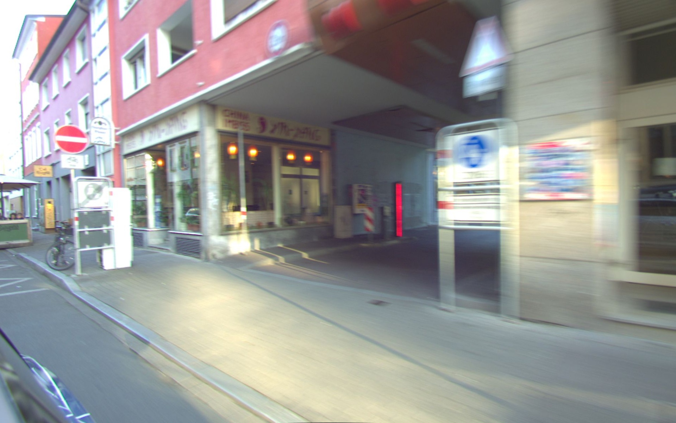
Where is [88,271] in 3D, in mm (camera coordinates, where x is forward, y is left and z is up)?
(8027, 5574, -1350)

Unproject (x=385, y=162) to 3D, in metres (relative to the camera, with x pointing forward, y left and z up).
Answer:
(14.34, -2.14, 1.90)

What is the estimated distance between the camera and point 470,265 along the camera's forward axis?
23.9ft

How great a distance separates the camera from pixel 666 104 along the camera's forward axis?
432cm

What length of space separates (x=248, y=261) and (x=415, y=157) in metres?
10.4

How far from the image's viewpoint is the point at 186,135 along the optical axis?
922cm

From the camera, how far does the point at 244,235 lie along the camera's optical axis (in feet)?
30.6

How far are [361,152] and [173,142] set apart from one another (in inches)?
255

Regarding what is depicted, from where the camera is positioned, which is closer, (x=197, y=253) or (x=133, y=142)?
(x=197, y=253)

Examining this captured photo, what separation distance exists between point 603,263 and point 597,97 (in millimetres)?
1540

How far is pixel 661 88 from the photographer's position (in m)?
4.33

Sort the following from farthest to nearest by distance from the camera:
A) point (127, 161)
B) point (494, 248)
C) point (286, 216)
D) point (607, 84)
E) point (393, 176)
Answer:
point (393, 176)
point (127, 161)
point (286, 216)
point (494, 248)
point (607, 84)

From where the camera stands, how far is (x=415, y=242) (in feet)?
39.1

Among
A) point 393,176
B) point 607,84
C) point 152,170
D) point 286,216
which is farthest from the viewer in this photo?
point 393,176

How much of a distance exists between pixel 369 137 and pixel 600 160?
10.5 metres

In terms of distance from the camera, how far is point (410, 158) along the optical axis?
15821mm

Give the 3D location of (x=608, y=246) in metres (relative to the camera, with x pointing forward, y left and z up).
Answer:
(3.31, -2.60, -0.34)

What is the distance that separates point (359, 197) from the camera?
12405mm

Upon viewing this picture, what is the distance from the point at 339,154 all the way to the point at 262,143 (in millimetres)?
3041

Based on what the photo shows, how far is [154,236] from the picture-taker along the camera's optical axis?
11416 mm

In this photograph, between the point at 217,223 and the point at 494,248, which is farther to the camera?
the point at 494,248

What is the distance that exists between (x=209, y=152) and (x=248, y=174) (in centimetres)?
784

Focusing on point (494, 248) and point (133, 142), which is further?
point (133, 142)
